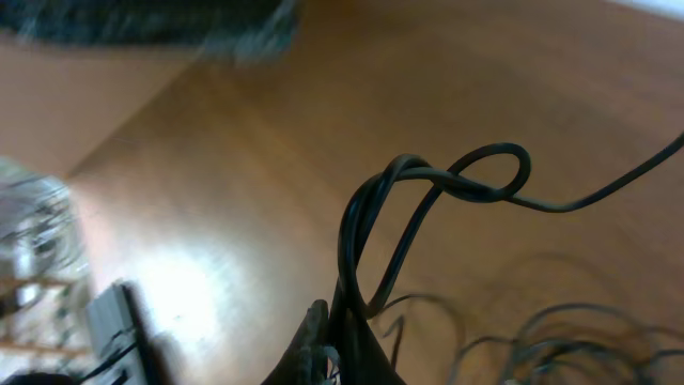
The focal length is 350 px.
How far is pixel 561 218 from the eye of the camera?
341 millimetres

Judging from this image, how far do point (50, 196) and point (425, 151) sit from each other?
97.05 inches

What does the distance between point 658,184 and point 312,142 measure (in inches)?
15.30

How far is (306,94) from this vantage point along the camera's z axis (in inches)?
21.71

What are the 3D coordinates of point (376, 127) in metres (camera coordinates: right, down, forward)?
(0.051, -0.088, 0.472)

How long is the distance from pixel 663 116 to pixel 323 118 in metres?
0.391

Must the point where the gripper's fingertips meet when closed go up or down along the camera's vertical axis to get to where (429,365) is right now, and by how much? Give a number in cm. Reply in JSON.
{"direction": "down", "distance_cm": 12.9}

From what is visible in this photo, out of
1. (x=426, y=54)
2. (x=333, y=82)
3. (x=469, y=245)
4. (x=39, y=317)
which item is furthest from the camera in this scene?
(x=39, y=317)

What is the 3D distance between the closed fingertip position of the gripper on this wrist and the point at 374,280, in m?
0.296

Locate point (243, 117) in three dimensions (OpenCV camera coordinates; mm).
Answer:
(-161, -126, 583)

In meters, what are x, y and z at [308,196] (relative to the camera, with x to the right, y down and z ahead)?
(-0.041, 0.005, 0.463)

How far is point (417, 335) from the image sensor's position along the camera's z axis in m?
0.342

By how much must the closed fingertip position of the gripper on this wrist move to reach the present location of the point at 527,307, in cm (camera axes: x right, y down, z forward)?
(17.5, 7.2, 22.4)

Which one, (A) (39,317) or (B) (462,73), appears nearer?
(B) (462,73)

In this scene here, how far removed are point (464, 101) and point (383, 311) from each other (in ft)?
0.911

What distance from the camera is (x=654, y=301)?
289 mm

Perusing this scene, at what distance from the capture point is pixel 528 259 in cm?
33.6

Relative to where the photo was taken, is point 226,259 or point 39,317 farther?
point 39,317

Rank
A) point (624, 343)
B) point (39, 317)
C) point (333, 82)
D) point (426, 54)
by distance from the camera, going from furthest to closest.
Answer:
point (39, 317) > point (333, 82) > point (426, 54) > point (624, 343)

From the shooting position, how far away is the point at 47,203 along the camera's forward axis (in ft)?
6.827

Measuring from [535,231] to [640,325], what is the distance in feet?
0.351

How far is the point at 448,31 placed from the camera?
50.4 centimetres

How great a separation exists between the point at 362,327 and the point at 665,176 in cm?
39.5

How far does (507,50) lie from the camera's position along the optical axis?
0.452m

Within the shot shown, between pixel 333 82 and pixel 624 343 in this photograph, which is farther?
pixel 333 82

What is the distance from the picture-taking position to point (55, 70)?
1.933 ft

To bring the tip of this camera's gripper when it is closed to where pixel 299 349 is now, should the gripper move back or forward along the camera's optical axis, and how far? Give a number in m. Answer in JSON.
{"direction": "back", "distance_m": 0.029}
